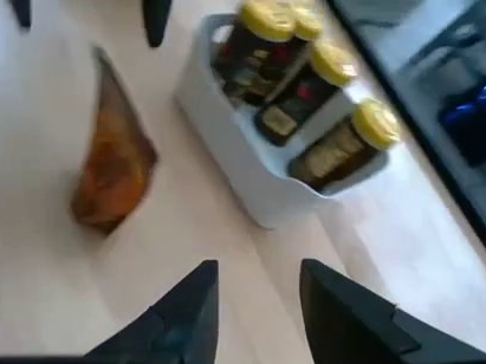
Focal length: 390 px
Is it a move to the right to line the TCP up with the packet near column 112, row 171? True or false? False.
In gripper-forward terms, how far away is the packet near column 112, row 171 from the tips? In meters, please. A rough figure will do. 0.14
